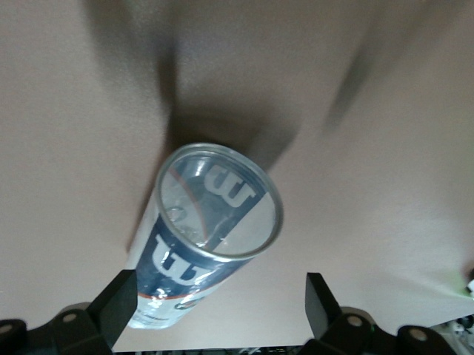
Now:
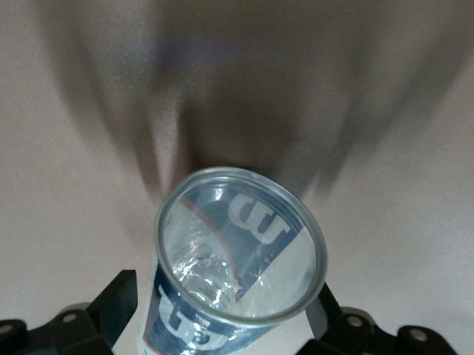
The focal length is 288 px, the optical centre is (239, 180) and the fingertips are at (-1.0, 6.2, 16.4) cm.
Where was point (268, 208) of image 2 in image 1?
[238, 177]
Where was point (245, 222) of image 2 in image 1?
[218, 189]
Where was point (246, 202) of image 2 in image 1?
[220, 172]
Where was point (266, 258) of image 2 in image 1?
[234, 218]
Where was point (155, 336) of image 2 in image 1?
[145, 280]
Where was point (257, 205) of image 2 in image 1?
[229, 175]
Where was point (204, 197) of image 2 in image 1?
[187, 167]
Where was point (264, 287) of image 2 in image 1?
[228, 244]
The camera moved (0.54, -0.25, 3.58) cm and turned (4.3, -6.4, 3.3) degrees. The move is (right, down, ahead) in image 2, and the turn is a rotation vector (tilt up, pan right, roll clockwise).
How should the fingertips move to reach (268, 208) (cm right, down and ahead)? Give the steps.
In image 1: (238, 177)
Lens distortion: small
Corrected for the turn = (238, 177) rotated by (-4.3, 6.4, -3.3) degrees = (271, 198)
Parallax in y = 198 − 208 = -10 px
Pixels from centre = 198 − 180 = 18 px
Depth = (focal length × move down − pixels from centre × move ahead) ÷ parallax = (288 × (-0.25) − 18 × 3.58) ÷ (-10) = (-72 − 64.44) ÷ (-10) = -136.44 ÷ (-10) = 13.6 cm
Right of the camera = (x − centre x) × depth ÷ focal length = (268 − 239) × 13.6 ÷ 288 = 1.4 cm
Down from the camera = (y − centre y) × depth ÷ focal length = (208 − 180) × 13.6 ÷ 288 = 1.3 cm
From the fingertips = (right, down, depth) − fingertips = (1.4, 1.3, 13.6) − (-1.0, 6.2, 16.4) = (2.4, -4.9, -2.8) cm
Between the fingers? no
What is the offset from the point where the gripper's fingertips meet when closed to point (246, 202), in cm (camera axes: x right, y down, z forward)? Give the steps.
In image 1: (220, 172)
Lens distortion: small
Corrected for the turn = (220, 172) rotated by (-4.3, 6.4, -3.3) degrees = (252, 194)
Parallax in y = 194 − 202 = -8 px, too small to triangulate
Depth by eye ≈ 14.9 cm
Right of the camera = (x − centre x) × depth ÷ focal length = (246 − 239) × 14.9 ÷ 288 = 0.4 cm
Down from the camera = (y − centre y) × depth ÷ focal length = (202 − 180) × 14.9 ÷ 288 = 1.1 cm
From the fingertips = (right, down, depth) − fingertips = (0.4, 1.1, 14.9) − (-1.0, 6.2, 16.4) = (1.4, -5.1, -1.5) cm
Between the fingers? no
